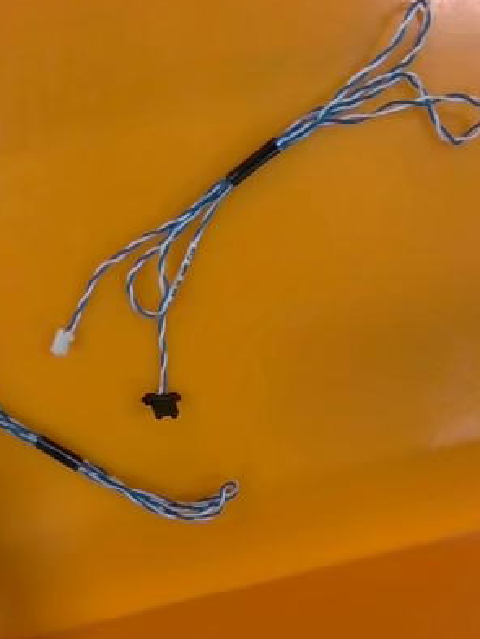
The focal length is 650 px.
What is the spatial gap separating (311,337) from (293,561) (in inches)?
4.00

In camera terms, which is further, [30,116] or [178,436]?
[178,436]

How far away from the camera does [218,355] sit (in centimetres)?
24.0

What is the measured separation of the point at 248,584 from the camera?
273mm

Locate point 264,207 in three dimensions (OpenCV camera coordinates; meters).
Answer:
(0.008, -0.039, 0.228)

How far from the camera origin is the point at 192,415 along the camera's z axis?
0.245 m

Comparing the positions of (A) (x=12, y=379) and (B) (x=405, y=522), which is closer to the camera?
(A) (x=12, y=379)

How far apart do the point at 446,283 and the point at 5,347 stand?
0.538ft

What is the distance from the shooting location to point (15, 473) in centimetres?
24.1

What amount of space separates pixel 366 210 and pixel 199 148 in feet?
0.207

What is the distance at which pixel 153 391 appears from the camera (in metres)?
0.240

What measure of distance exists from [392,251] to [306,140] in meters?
0.051

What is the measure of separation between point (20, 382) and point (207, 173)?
0.333 ft

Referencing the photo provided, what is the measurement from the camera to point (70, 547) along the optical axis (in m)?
0.255

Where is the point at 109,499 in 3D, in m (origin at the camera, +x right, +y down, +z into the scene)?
(-0.052, 0.072, 0.251)

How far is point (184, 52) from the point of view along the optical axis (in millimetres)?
210

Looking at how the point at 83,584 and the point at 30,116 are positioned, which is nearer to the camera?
the point at 30,116

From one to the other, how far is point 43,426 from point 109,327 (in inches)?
1.86

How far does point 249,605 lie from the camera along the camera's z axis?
266 mm

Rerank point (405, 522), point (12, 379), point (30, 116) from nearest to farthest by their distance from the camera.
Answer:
1. point (30, 116)
2. point (12, 379)
3. point (405, 522)

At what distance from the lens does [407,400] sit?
25.9cm

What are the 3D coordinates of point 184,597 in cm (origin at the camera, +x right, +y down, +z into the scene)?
(-2.4, 12.0, 27.0)

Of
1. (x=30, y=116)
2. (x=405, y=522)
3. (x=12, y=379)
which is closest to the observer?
(x=30, y=116)
